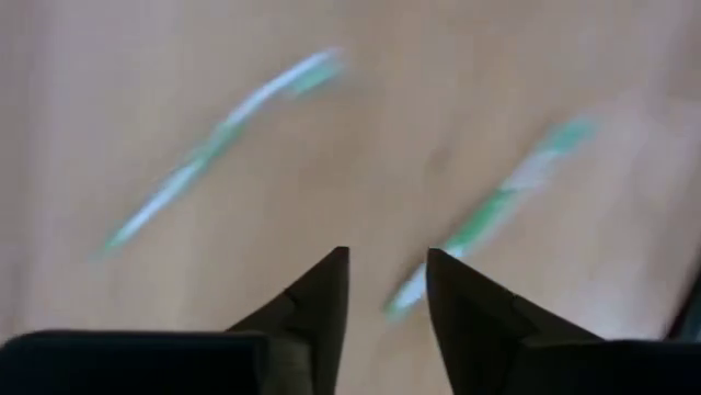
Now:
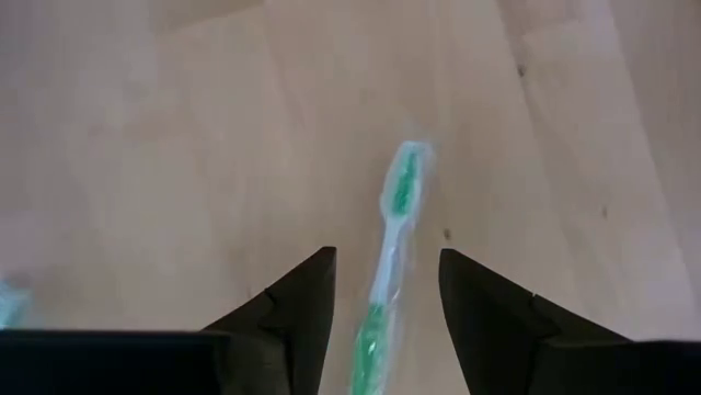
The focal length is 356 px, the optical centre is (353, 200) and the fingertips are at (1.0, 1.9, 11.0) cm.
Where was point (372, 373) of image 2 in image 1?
[480, 230]
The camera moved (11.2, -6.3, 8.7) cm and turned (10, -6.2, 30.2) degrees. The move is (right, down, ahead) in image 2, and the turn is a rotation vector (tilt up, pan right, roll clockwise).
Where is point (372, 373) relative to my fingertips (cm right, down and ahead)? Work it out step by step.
Match in image 1: (480, 230)
Lens distortion: small
Corrected for the turn = (480, 230) rotated by (-10, 6.2, -30.2) degrees = (540, 210)
Parallax in x = 540 − 372 = 168 px
Pixels from centre = 540 − 353 = 187 px
Depth = (focal length × move right − pixels from centre × move ahead) ÷ parallax = (356 × 11.2 − 187 × 8.7) ÷ 168 = (3987.2 − 1626.9) ÷ 168 = 2360.3 ÷ 168 = 14.0 cm
Right of the camera = (x − centre x) × depth ÷ focal length = (372 − 353) × 14.0 ÷ 356 = 0.7 cm
Down from the camera = (y − centre y) × depth ÷ focal length = (373 − 200) × 14.0 ÷ 356 = 6.8 cm
Offset = (right, down, depth) − fingertips = (0.7, 6.8, 14.0) − (1.0, 1.9, 11.0) = (-0.3, 4.9, 3.0) cm
Between the fingers? no
